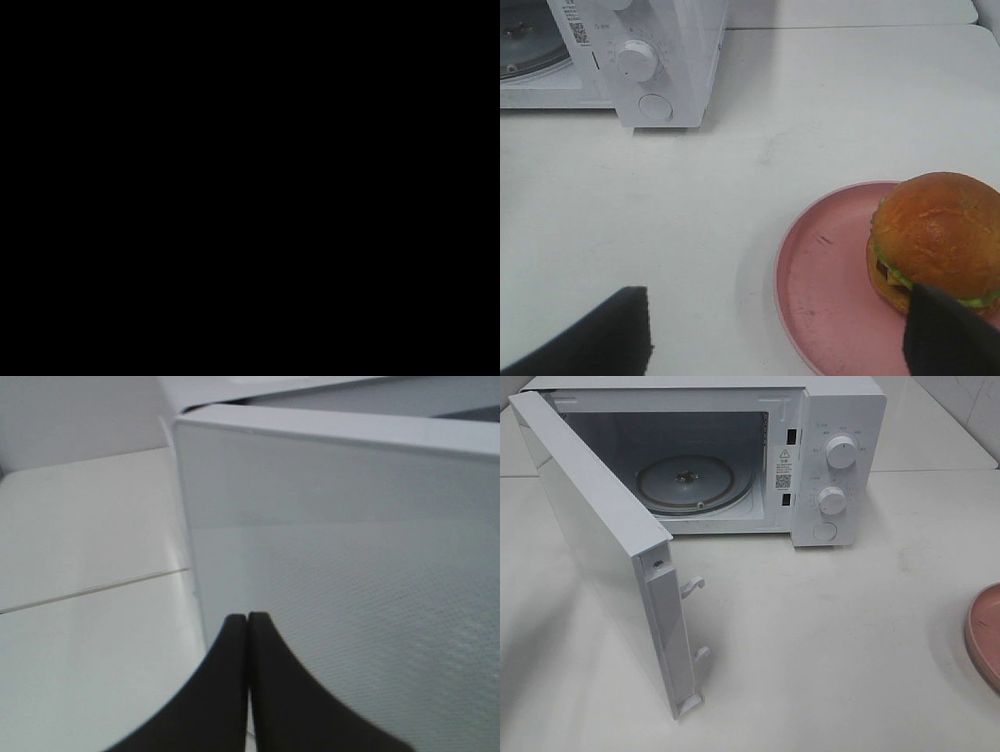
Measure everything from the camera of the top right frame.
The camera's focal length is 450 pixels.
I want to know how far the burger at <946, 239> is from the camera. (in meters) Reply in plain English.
0.303 metres, roughly.
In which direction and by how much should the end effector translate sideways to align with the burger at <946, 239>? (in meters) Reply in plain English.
Just about 0.117 metres right.
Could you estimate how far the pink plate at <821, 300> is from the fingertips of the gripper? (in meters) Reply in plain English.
Looks like 0.270 metres.
